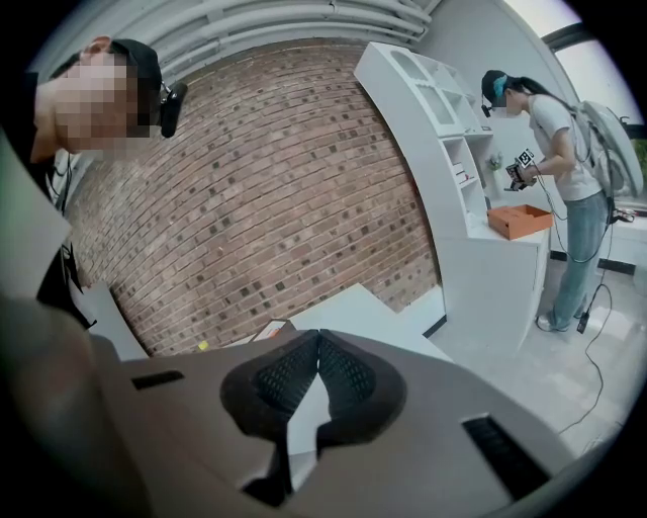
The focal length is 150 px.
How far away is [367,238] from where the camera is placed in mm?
829

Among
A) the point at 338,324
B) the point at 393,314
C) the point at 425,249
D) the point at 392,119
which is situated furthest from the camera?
the point at 425,249

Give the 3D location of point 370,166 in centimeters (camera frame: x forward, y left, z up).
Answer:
(77.8, -28.2, 50.9)

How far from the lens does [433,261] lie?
954 millimetres

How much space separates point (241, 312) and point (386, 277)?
871 millimetres

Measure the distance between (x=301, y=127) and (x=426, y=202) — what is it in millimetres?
824

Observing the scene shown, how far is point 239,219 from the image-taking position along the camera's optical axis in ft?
2.282

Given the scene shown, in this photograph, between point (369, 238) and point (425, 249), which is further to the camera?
point (425, 249)

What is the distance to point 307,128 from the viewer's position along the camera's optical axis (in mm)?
689

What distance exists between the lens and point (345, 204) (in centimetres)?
78.2

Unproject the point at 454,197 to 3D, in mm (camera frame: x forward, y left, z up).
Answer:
(586, -658, 285)

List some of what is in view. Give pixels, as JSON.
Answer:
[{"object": "person", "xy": [550, 151]}]

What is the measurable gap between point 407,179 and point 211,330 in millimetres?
1518

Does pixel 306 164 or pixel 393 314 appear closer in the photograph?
pixel 393 314

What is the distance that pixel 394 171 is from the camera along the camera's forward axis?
810 millimetres

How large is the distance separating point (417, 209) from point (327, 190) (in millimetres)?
602

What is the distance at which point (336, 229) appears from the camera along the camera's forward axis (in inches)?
31.08

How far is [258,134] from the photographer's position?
0.647 meters
